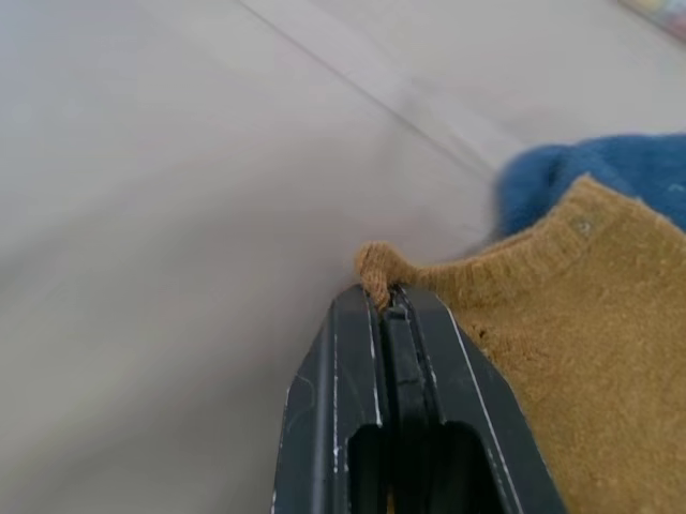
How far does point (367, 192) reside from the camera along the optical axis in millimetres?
128

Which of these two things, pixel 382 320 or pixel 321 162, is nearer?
pixel 382 320

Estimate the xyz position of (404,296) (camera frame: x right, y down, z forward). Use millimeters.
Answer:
(13, 8, 83)

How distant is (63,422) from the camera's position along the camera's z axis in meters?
0.080

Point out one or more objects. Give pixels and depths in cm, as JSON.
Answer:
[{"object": "yellow sock", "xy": [558, 310], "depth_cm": 10.0}]

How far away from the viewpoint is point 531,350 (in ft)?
0.311

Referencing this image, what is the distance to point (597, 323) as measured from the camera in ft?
0.327

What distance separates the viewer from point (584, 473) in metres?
0.084

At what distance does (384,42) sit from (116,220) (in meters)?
0.132

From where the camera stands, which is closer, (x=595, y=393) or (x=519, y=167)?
(x=595, y=393)

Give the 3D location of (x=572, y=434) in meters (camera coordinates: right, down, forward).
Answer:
(0.050, 0.037, 0.087)

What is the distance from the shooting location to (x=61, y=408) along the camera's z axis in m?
0.081

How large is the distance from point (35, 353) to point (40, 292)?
0.045ft

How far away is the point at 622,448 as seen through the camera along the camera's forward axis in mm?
87

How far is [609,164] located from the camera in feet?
0.413

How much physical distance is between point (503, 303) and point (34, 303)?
104 millimetres

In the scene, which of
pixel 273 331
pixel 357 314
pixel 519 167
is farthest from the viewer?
pixel 519 167
